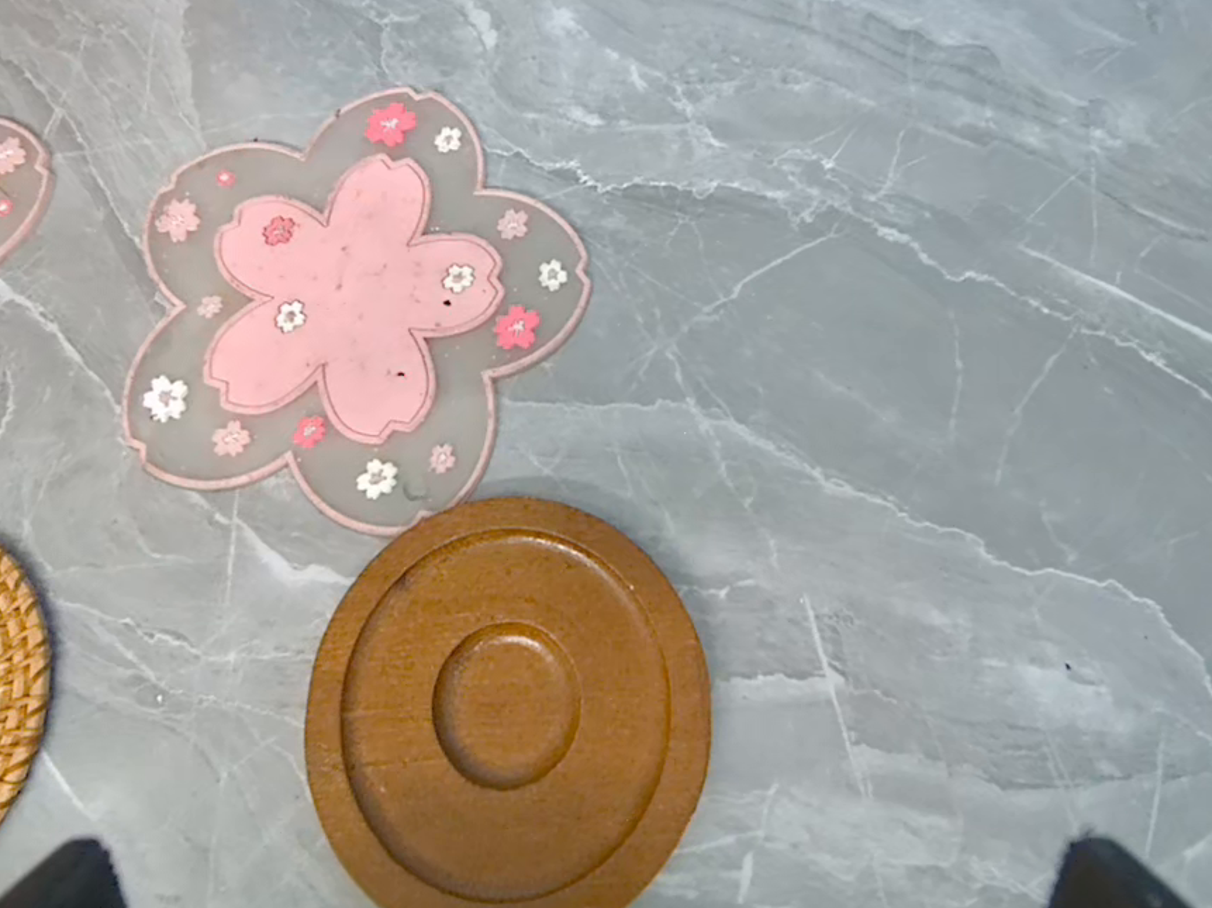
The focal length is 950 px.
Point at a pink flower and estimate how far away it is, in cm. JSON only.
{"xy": [348, 292], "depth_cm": 32.0}
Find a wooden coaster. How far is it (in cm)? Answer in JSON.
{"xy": [507, 708], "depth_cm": 26.3}
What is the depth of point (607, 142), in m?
0.344
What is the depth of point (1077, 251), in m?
0.323
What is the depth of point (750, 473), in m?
0.293
